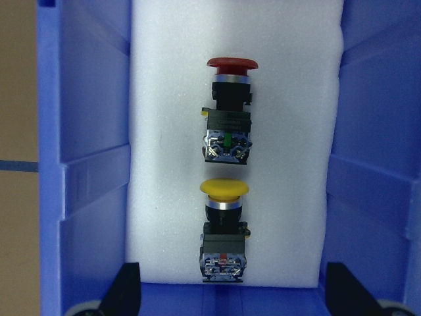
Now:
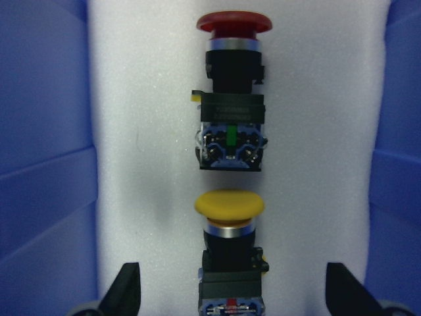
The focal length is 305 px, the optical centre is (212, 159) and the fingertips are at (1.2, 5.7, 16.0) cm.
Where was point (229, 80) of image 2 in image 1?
[227, 102]
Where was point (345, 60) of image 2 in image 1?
[310, 89]
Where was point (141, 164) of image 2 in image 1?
[162, 157]
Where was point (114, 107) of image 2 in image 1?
[145, 116]
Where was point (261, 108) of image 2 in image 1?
[248, 122]
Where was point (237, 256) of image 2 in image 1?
[228, 223]
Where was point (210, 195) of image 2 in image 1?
[211, 180]
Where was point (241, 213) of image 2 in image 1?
[232, 192]
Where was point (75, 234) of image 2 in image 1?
[114, 205]
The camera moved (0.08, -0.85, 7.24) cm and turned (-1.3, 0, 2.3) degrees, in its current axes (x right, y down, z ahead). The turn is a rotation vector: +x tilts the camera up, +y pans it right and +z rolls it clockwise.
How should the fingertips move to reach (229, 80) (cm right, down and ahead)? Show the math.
In image 1: (227, 102)
Lens distortion: small
Corrected for the turn = (227, 102) rotated by (1.3, 0, -2.3) degrees = (225, 94)
Disparity in y = 94 - 80 = 14 px
Pixels from centre = 94 - 159 = -65 px
Depth = (focal length · move down - pixels from centre · move ahead) / disparity = (305 · (-0.85) - (-65) · 7.24) / 14 = (-259.25 - (-470.6)) / 14 = 211.35 / 14 = 15.1 cm
Right of the camera = (x - centre x) · depth / focal length = (229 - 212) · 15.1 / 305 = 0.8 cm
Down from the camera = (y - centre y) · depth / focal length = (80 - 159) · 15.1 / 305 = -3.9 cm
Offset = (right, down, depth) - fingertips = (0.8, -3.9, 15.1) - (1.2, 5.7, 16.0) = (-0.4, -9.6, -0.9) cm
Between the fingers? no
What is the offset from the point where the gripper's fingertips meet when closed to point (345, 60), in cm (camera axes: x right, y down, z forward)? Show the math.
In image 1: (310, 89)
Lens distortion: small
Corrected for the turn = (310, 89) rotated by (1.3, 0, -2.3) degrees = (308, 78)
Disparity in x = 308 - 345 = -37 px
Pixels from centre = 308 - 212 = 96 px
Depth = (focal length · move right - pixels from centre · move ahead) / disparity = (305 · 0.08 - 96 · 7.24) / (-37) = (24.4 - 695.04) / (-37) = -670.64 / (-37) = 18.1 cm
Right of the camera = (x - centre x) · depth / focal length = (345 - 212) · 18.1 / 305 = 7.9 cm
Down from the camera = (y - centre y) · depth / focal length = (60 - 159) · 18.1 / 305 = -5.9 cm
Offset = (right, down, depth) - fingertips = (7.9, -5.9, 18.1) - (1.2, 5.7, 16.0) = (6.7, -11.6, 2.1) cm
Between the fingers? no
